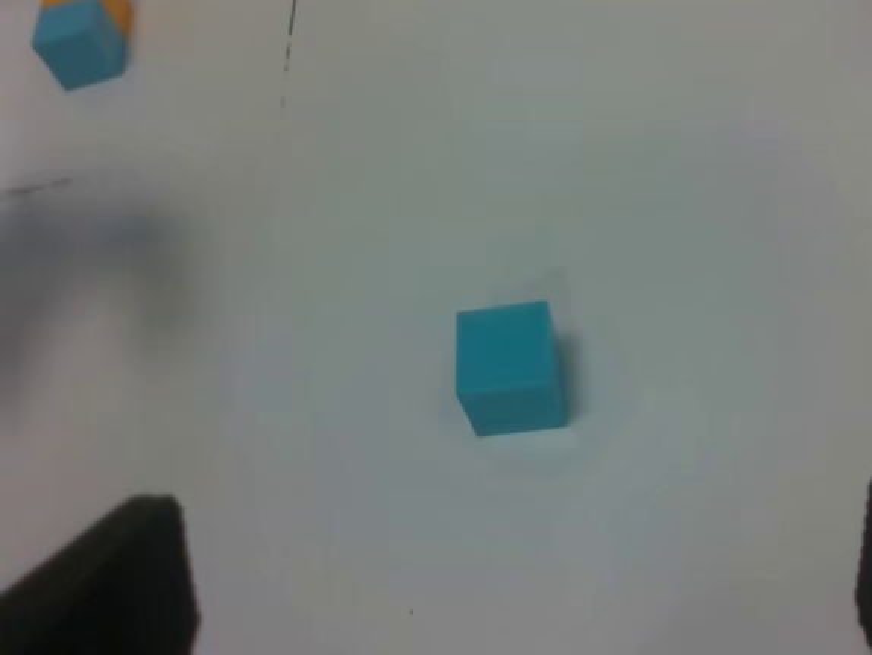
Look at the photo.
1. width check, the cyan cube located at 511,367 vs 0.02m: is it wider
Yep
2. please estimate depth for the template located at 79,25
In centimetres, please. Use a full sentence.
The template located at 79,25 appears at a camera distance of 58.2cm.
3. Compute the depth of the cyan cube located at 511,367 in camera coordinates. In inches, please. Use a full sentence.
Seen from the camera, the cyan cube located at 511,367 lies at a depth of 14.7in.
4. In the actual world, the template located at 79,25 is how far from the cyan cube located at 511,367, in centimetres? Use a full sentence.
From the template located at 79,25 to the cyan cube located at 511,367 it is 39.0cm.
